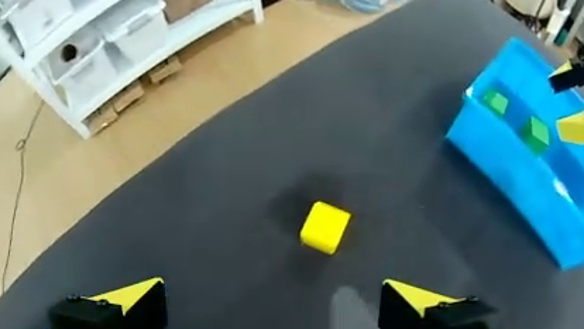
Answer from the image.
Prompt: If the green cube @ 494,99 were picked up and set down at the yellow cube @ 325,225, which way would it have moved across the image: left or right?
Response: left

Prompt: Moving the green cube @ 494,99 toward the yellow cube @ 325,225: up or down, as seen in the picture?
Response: down

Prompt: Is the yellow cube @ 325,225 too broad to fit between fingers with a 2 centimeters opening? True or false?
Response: true

